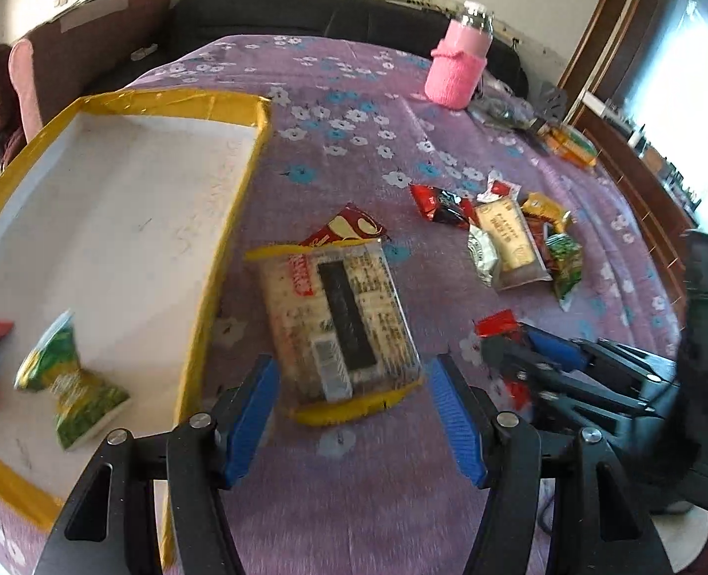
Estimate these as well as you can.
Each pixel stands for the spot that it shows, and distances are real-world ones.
the spot at pixel (354, 159) ↔ the spot at pixel (315, 390) distance = 20.6 cm
camera range to the spot at pixel (245, 204) = 20.2 cm
the spot at pixel (315, 390) range from camera = 13.7 cm
